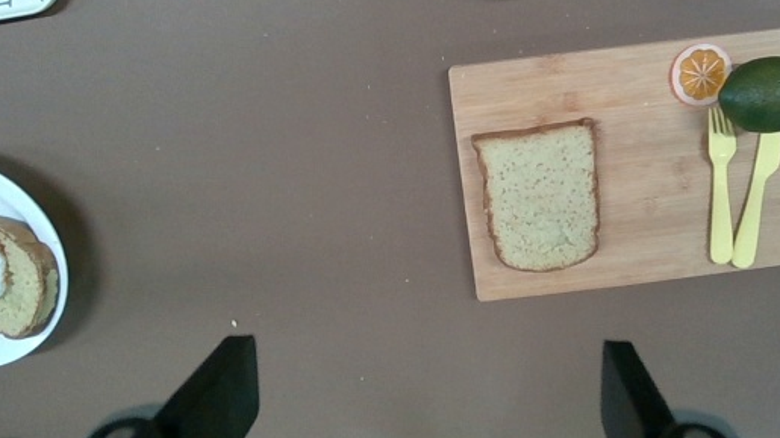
Could you tell me the width of the plain brown bread slice at (x=538, y=168)?
10.7 cm.
Find the distance between the plain brown bread slice at (x=538, y=168) and the cutting board at (x=653, y=159).
11.2 cm.
In this picture, how far from the camera is the cutting board at (x=653, y=159)?
56.4 cm.
